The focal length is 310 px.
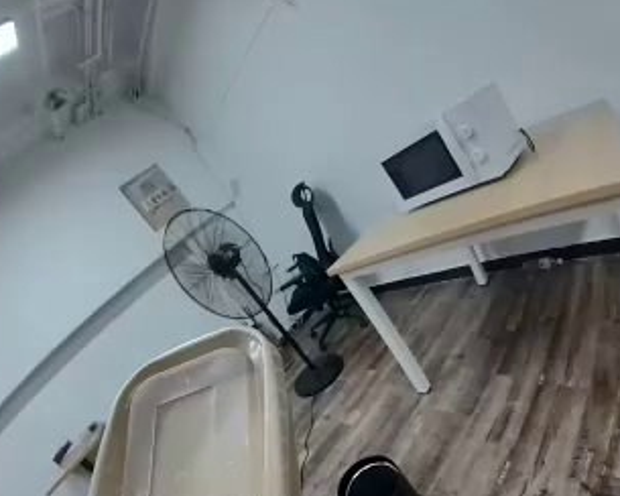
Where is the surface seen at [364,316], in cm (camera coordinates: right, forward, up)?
(46.4, 255.6, -54.6)

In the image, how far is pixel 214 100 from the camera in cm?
284.4

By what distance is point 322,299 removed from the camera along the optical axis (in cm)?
250.4

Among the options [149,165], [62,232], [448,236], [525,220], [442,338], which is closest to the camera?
[525,220]

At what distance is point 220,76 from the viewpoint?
262.9 centimetres

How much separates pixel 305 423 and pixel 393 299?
1306mm

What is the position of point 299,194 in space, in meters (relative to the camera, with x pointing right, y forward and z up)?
(-0.075, 2.524, 0.421)

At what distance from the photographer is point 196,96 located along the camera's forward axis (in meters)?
2.942

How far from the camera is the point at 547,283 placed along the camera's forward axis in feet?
5.158

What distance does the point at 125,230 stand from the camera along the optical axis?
2.760 m

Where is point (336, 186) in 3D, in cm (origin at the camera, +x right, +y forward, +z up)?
(20.9, 257.3, 49.1)

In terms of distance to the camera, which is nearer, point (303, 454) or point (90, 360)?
point (303, 454)

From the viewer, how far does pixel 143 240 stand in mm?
2829

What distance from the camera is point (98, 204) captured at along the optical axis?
106.36 inches

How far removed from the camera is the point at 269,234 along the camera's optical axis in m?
3.460

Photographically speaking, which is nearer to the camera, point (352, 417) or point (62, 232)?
point (352, 417)

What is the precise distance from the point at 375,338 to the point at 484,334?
32.77 inches

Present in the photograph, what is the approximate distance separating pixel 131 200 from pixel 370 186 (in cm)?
222.6

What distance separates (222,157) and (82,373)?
2.527 m

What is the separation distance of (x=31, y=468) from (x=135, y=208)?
2.698 m

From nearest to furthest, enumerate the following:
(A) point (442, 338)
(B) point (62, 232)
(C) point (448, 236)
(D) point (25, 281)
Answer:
(C) point (448, 236)
(A) point (442, 338)
(D) point (25, 281)
(B) point (62, 232)

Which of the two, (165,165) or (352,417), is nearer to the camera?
(352,417)

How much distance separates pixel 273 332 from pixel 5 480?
10.099 feet
